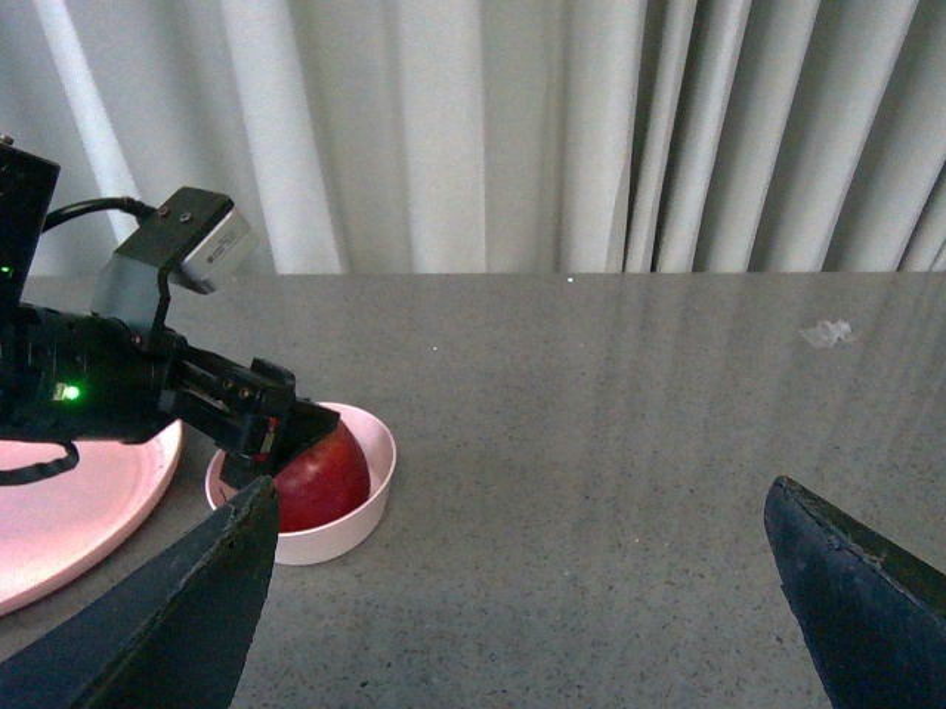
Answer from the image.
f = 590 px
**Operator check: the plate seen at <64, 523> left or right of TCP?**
left

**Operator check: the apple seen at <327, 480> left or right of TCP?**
left

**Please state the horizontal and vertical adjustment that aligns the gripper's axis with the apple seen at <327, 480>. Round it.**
left by 10 centimetres; down by 17 centimetres

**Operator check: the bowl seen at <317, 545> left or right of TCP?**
left

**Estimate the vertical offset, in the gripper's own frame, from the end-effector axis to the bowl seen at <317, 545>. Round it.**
down by 21 centimetres

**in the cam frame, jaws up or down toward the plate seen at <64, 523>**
down

